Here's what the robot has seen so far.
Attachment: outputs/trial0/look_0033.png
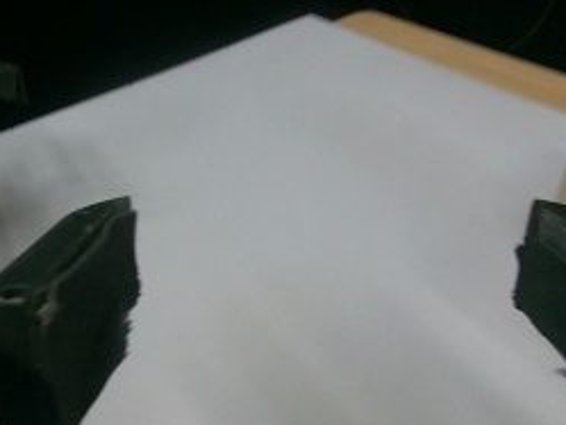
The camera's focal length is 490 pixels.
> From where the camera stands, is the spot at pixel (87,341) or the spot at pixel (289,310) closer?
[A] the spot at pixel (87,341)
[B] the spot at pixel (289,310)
[A]
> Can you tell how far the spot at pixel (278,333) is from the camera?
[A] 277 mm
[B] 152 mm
[A]
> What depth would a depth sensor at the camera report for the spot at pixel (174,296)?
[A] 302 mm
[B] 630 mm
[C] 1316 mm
[A]
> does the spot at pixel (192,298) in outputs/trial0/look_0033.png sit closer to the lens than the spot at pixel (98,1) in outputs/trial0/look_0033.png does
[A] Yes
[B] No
[A]
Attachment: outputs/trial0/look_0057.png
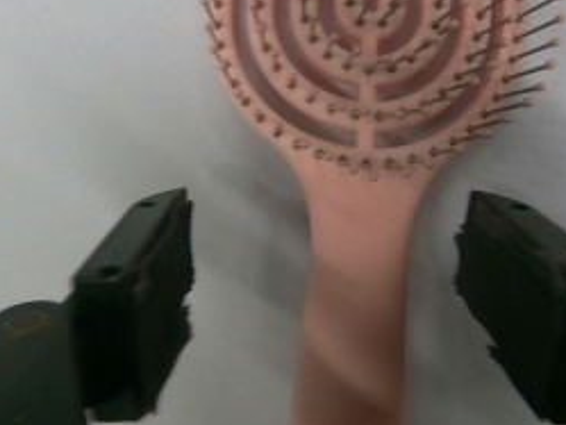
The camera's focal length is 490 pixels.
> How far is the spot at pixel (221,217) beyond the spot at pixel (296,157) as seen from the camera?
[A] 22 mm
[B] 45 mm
[A]
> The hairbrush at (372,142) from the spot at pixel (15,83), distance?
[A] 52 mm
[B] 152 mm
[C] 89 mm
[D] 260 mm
[C]
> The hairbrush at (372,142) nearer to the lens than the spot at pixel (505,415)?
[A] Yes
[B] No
[A]
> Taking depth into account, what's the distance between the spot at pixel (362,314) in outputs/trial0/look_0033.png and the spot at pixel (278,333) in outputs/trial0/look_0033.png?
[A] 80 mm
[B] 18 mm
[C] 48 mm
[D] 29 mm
[C]
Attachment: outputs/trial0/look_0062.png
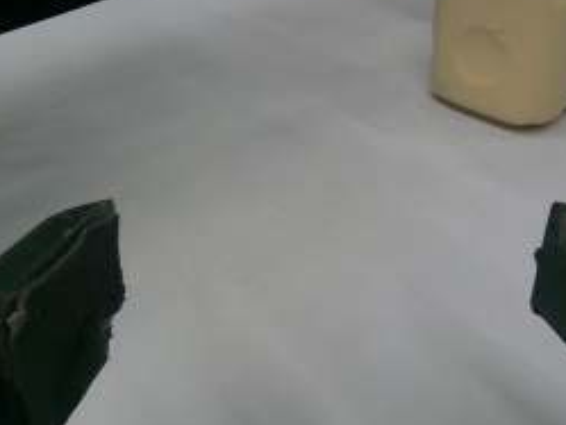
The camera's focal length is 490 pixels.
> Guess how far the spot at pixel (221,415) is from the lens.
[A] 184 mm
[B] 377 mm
[A]
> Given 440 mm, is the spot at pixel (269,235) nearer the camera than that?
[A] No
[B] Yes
[B]
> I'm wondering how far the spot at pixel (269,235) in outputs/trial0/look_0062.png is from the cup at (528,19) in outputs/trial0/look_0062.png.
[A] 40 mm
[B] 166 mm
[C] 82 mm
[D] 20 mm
[B]
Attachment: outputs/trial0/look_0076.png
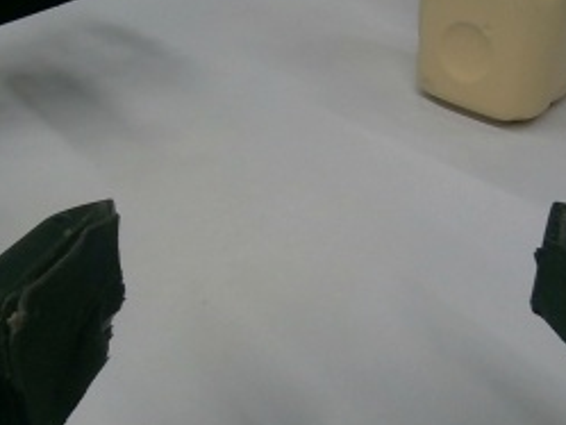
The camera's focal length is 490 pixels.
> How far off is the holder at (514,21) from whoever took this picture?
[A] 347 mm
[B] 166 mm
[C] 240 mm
[C]
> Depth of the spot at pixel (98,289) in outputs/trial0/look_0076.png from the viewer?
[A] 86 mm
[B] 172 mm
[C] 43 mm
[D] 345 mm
[A]
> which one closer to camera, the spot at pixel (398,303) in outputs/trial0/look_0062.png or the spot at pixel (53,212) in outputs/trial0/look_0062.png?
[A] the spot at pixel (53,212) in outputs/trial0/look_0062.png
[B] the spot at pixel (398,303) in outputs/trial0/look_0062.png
[B]
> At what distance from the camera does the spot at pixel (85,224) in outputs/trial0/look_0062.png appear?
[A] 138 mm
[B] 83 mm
[B]
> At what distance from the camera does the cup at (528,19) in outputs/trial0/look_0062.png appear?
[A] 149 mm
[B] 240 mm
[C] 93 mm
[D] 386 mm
[B]
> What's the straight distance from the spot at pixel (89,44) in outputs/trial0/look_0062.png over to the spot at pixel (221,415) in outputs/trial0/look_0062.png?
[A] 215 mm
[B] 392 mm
[B]
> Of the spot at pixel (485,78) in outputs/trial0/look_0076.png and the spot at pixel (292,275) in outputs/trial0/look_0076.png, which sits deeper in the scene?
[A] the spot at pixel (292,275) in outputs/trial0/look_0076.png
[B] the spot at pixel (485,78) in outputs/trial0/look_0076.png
[B]
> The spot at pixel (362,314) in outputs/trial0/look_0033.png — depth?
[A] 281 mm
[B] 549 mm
[A]
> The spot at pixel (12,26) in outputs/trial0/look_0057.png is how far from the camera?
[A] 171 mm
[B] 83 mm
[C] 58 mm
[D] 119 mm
[D]
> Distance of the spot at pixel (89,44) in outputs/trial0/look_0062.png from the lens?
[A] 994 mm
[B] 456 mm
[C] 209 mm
[B]
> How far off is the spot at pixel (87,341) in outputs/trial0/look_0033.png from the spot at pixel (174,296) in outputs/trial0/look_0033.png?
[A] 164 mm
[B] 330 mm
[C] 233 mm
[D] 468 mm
[C]
